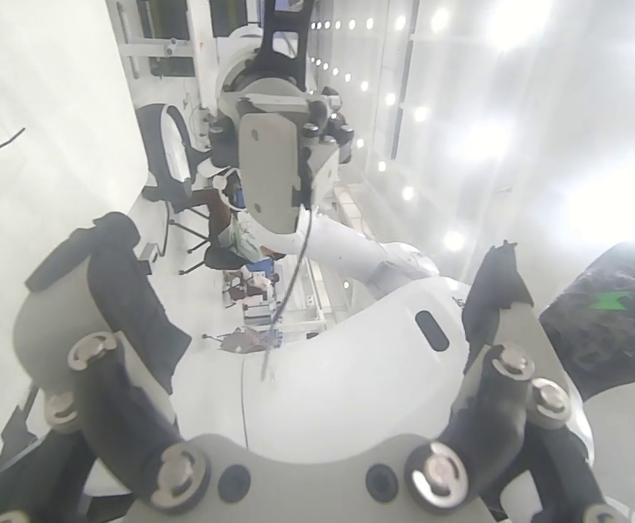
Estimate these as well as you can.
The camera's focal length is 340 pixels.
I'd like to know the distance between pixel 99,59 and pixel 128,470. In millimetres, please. 719 mm
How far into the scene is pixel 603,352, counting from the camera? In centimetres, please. 48.5 cm
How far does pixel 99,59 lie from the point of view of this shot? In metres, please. 0.569 m
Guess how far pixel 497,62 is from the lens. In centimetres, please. 434.6 cm
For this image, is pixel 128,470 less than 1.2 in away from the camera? Nope
